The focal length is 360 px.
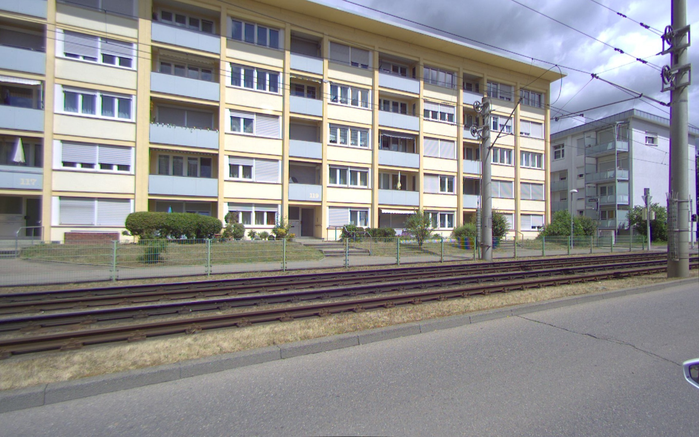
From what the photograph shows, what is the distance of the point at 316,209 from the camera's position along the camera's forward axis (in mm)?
23655

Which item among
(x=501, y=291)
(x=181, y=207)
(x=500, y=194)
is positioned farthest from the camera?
(x=500, y=194)

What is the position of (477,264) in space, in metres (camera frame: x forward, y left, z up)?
(15.54, -5.43, -1.79)

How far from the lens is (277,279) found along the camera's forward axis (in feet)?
35.5

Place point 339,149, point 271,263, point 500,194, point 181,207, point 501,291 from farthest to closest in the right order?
point 500,194 → point 339,149 → point 181,207 → point 271,263 → point 501,291

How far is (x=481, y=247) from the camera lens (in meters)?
17.6

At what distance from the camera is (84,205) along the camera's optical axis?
58.8ft

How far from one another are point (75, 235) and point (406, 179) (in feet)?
66.6

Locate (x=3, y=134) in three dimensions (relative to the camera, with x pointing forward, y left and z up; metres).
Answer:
(17.29, 16.81, 4.00)

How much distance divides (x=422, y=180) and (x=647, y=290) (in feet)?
62.9

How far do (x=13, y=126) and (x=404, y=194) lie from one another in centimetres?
2152

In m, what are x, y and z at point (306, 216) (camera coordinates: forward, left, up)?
(23.84, 3.02, 0.27)

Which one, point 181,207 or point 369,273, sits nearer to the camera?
point 369,273

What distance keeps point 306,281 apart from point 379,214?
16632mm

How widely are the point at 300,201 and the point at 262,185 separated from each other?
98.9 inches

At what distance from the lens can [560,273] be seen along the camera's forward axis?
1255 cm

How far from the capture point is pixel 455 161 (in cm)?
2789

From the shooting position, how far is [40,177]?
16.9 metres

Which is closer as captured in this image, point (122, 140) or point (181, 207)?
point (122, 140)

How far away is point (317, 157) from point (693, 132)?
4742 centimetres

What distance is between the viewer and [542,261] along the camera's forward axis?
15.4 m

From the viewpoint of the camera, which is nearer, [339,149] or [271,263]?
[271,263]

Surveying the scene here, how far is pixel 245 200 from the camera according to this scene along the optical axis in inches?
837
